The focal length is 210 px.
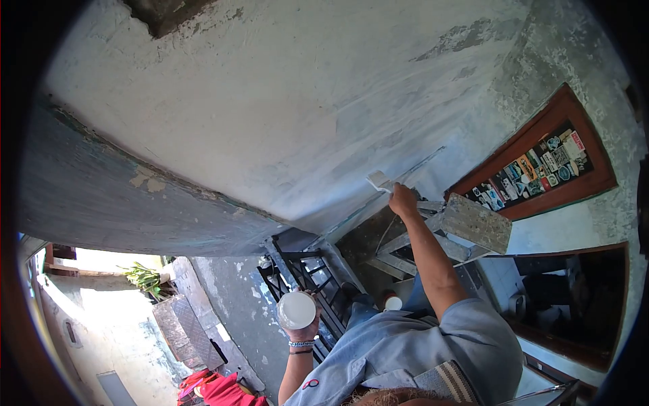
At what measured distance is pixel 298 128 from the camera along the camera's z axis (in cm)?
33.8

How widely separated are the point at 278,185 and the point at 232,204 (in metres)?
0.119

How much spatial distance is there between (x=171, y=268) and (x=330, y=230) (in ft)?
7.268

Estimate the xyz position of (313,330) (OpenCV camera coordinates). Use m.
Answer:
(-0.058, 0.316, 0.450)

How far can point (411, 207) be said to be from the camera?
53.1 cm

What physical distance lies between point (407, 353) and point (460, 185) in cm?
143.4

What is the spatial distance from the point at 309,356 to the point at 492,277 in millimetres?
2269

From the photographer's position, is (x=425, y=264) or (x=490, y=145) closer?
(x=425, y=264)

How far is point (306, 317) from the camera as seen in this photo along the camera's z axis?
1.336ft

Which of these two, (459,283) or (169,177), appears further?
(459,283)

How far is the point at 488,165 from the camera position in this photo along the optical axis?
0.978 metres

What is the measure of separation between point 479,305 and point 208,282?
2570 millimetres

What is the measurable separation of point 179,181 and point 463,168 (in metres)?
1.491

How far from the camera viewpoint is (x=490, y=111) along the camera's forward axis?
2.370ft

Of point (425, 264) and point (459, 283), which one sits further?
point (425, 264)

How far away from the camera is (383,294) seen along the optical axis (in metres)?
1.909

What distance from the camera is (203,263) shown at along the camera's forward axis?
2.068 m

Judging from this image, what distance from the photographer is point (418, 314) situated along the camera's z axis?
1.653 ft

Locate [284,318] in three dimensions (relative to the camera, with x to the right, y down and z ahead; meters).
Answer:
(-0.119, 0.260, 0.412)

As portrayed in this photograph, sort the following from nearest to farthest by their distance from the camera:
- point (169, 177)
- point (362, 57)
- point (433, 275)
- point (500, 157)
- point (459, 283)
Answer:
point (169, 177)
point (362, 57)
point (459, 283)
point (433, 275)
point (500, 157)

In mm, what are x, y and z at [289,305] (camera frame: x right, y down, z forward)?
(-108, 232, 432)

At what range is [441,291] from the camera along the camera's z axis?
363mm

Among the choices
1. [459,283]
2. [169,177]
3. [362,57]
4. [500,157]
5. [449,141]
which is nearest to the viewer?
[169,177]
